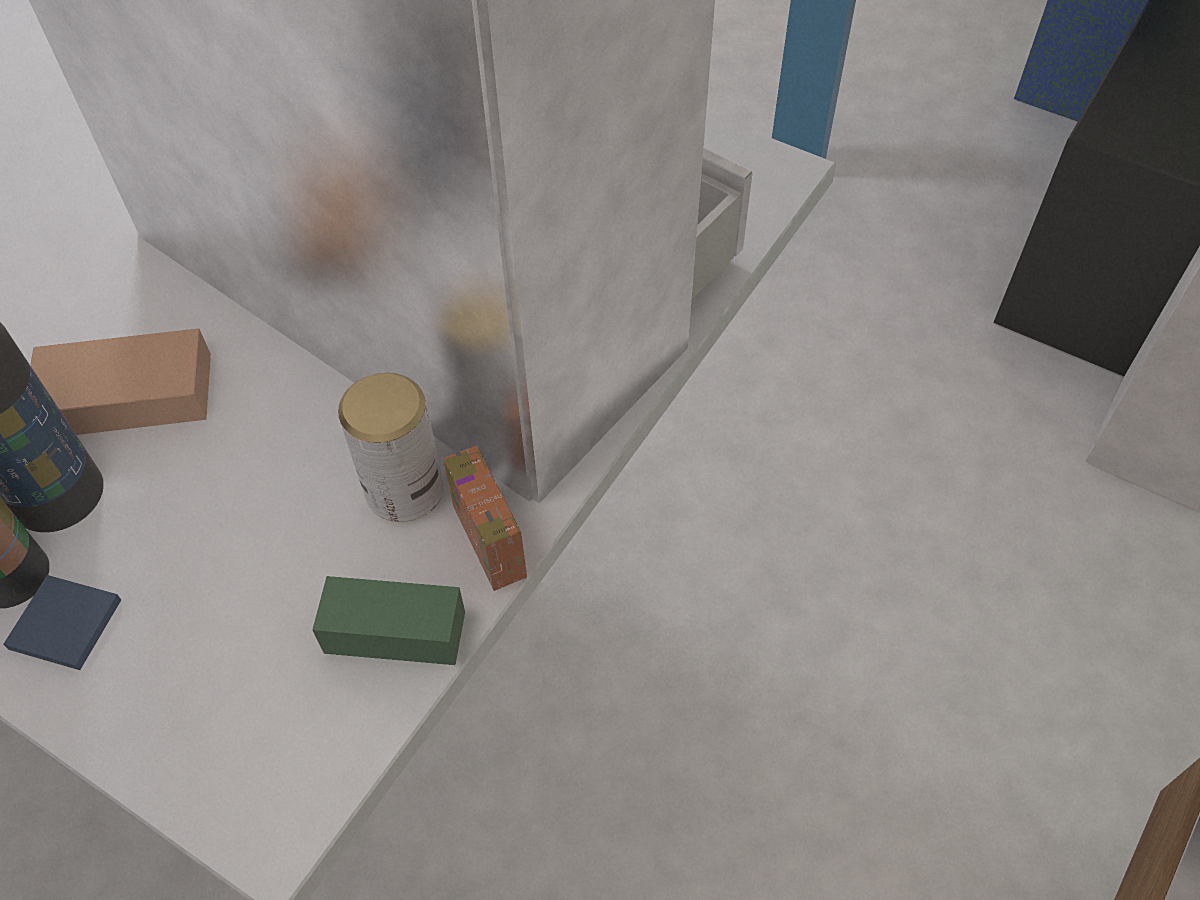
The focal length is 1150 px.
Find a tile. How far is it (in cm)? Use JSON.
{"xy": [63, 622], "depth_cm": 89.5}
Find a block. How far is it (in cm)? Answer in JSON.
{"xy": [390, 620], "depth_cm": 85.8}
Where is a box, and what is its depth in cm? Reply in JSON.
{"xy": [485, 517], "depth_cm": 87.1}
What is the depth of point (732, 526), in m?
1.84
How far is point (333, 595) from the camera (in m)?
0.87
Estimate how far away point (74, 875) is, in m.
1.54
